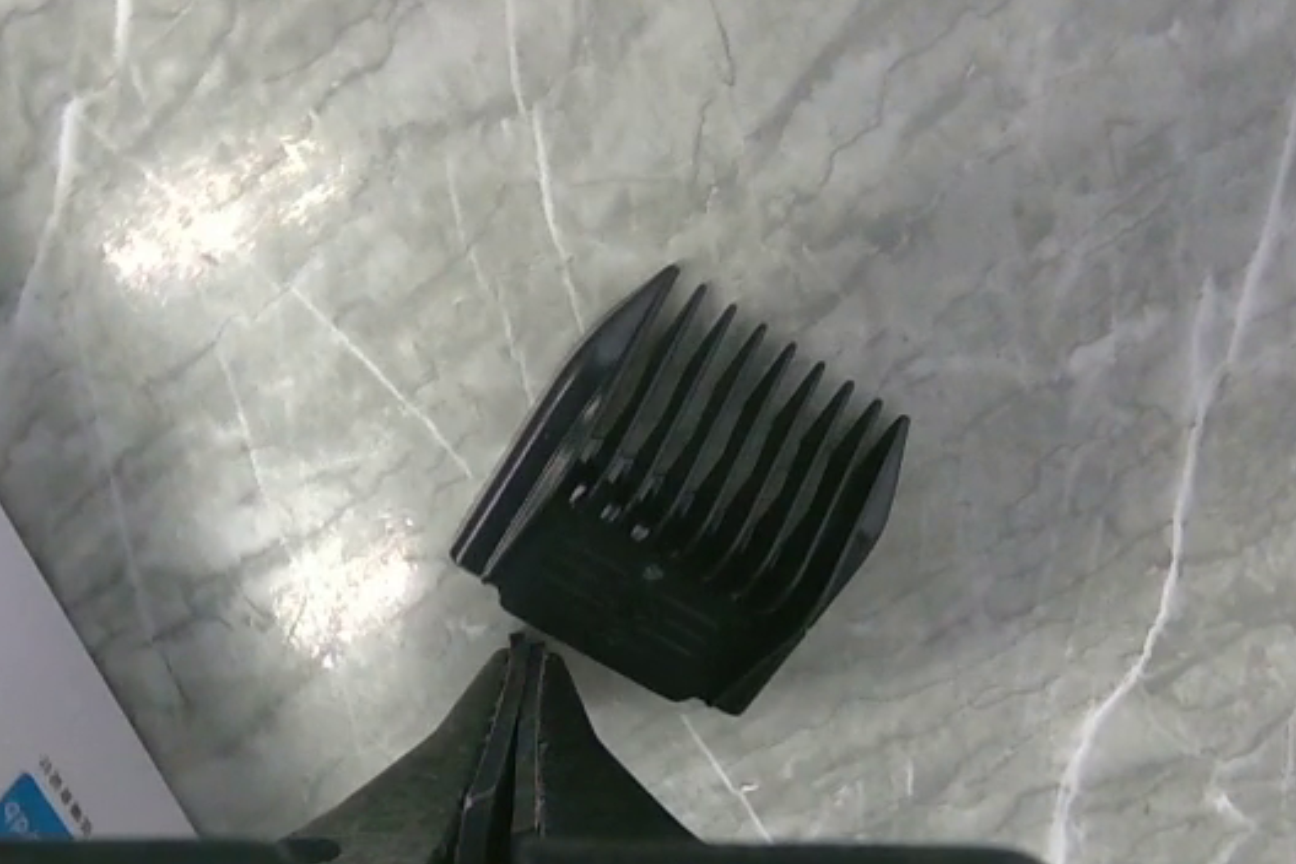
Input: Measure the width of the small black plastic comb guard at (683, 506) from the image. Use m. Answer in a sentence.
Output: To grasp the small black plastic comb guard at (683, 506), the gripper must open about 0.05 m.
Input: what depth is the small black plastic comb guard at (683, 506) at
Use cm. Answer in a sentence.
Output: The camera sees the small black plastic comb guard at (683, 506) at a depth of 13 cm.
